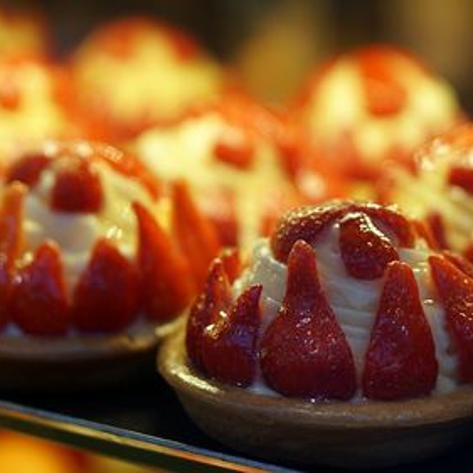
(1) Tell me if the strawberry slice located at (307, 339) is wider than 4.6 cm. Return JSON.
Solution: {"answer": false}
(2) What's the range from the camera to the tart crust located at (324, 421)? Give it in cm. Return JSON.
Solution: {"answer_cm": 45.2}
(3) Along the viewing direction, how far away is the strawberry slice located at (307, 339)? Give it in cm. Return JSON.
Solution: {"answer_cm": 45.9}
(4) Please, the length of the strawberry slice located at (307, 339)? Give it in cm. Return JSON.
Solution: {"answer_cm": 3.9}
